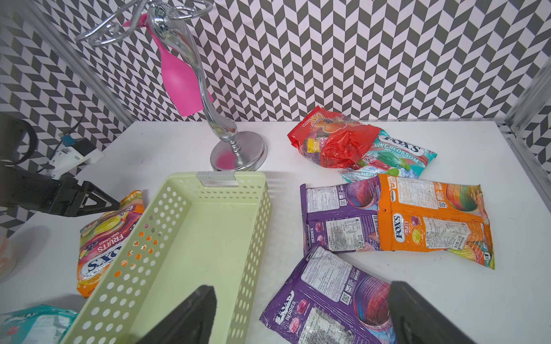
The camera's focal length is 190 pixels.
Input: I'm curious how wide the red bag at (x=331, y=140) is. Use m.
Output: 0.170 meters
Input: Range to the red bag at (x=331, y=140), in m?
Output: 0.410 meters
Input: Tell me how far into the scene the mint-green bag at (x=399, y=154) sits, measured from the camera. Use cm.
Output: 40.7 centimeters
